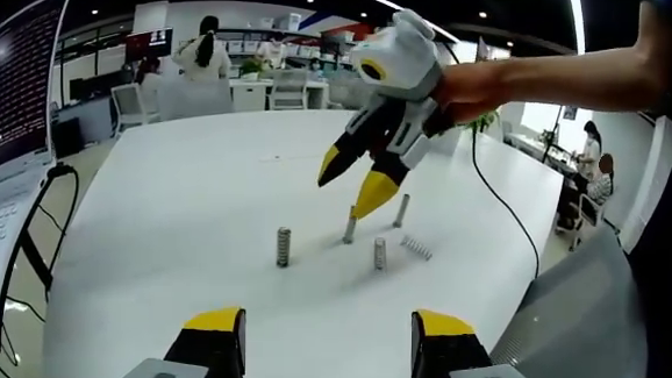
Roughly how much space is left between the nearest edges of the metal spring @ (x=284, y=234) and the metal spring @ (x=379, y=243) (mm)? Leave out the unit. 115
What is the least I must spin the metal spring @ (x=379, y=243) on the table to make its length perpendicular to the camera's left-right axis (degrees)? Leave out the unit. 2
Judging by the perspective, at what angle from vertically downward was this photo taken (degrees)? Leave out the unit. 63
